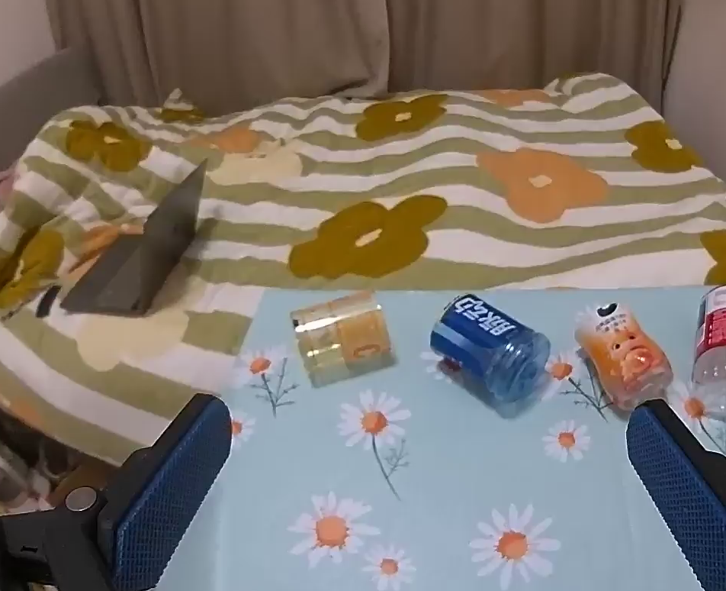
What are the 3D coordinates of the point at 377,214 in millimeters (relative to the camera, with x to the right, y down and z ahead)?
(27, -161, 934)

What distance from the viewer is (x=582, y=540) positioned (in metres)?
0.283

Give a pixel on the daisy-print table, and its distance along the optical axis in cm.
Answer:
(435, 561), 29.7 cm

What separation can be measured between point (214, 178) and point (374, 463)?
3.011 feet

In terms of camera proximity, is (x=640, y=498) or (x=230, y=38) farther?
(x=230, y=38)

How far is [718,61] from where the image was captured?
0.909m

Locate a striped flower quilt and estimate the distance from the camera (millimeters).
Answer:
(396, 179), 1003 millimeters

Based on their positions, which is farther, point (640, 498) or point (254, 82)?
point (254, 82)

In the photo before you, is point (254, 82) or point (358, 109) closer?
point (358, 109)

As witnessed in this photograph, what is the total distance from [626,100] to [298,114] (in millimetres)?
996

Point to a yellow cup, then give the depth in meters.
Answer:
(343,336), 0.408 meters

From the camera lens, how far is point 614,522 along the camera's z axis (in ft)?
0.942

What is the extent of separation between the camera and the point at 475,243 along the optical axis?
2.595 ft

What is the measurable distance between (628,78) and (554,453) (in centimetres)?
152.2

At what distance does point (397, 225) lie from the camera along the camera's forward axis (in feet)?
2.880

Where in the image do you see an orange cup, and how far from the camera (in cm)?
(624, 355), 33.4 cm

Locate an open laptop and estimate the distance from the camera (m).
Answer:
(145, 256), 0.757 m

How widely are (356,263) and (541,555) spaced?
61.3 cm

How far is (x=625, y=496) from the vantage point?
300 mm

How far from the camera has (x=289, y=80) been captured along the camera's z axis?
4.804 feet

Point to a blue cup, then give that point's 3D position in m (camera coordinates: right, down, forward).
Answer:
[489,349], at (0.100, 0.043, 0.362)

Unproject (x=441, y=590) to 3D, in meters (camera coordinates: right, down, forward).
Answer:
(0.047, 0.208, 0.280)

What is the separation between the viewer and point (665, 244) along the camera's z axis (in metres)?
0.631
